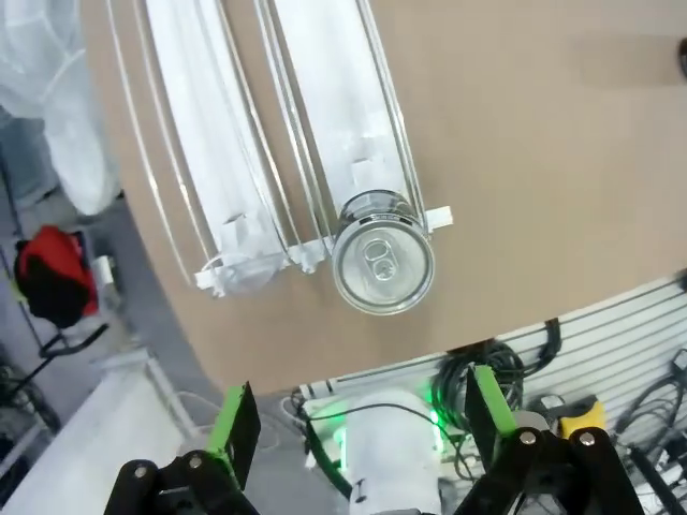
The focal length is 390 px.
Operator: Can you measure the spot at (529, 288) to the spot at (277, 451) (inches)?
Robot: 62.6 inches
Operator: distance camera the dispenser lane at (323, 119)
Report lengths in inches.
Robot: 12.0 inches
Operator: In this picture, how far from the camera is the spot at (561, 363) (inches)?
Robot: 22.1 inches
